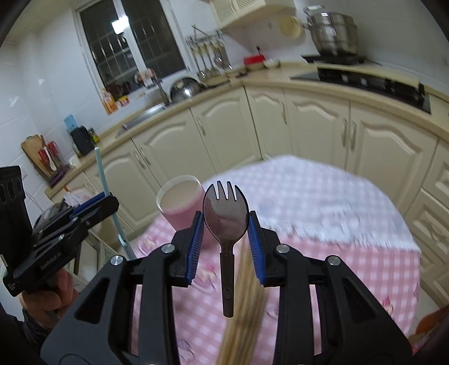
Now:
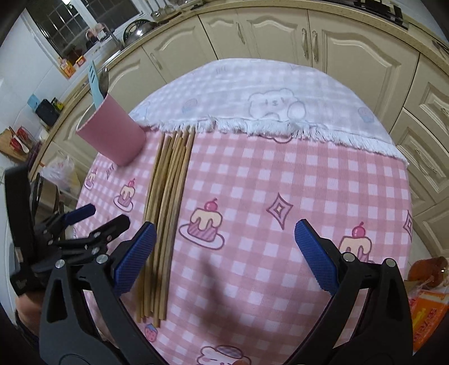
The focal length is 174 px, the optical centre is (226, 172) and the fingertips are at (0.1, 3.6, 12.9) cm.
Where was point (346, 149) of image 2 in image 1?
[383, 250]
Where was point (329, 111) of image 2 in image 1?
[375, 221]
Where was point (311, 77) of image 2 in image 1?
[362, 189]
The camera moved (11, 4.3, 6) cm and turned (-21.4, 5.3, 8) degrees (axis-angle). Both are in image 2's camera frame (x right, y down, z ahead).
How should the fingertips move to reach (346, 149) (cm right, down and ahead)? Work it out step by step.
Same point in image 1: (383, 250)
Lens distortion: too large to triangulate
Estimated depth ≈ 15.8 cm
Right of the camera ≈ 13.4 cm
Down from the camera ≈ -2.6 cm
From the fingertips = (right, down, depth) − fingertips = (13.4, -2.6, 15.8) − (0.1, 3.6, 12.9) = (13.3, -6.2, 2.9) cm
If I closed now, would that point be between the fingertips? no
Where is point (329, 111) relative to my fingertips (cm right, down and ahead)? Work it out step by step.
Same point in image 1: (375, 221)
Lens distortion: too large to triangulate
Estimated depth ≈ 18.4 cm
Right of the camera ≈ 13.3 cm
Down from the camera ≈ -7.9 cm
From the fingertips = (right, down, depth) − fingertips = (13.3, -7.9, 18.4) − (0.1, 3.6, 12.9) = (13.2, -11.5, 5.5) cm
If I closed now, would that point be between the fingertips? no
